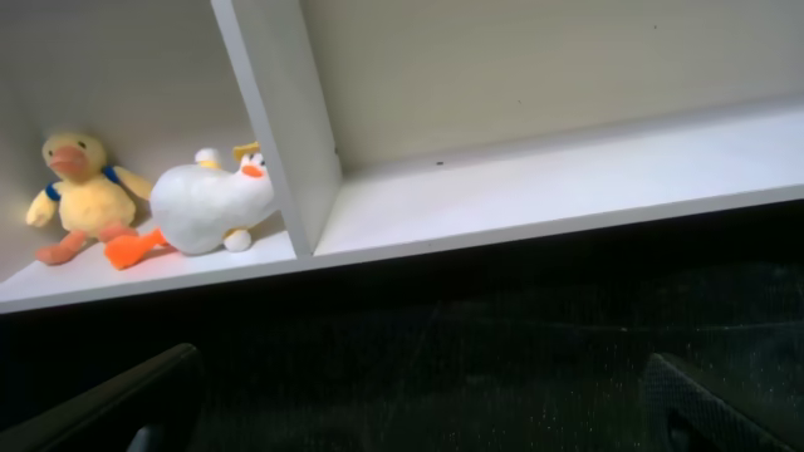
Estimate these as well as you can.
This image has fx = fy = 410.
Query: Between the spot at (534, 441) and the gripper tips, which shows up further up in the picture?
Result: The gripper tips are further up in the picture.
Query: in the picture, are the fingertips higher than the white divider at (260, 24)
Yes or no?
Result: No.
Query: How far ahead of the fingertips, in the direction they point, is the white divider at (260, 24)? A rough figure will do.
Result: Still 10 in.
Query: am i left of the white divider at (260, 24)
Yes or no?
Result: no
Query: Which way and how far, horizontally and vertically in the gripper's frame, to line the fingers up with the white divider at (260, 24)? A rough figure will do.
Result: Move the gripper 4 in to the left and 3 in up.
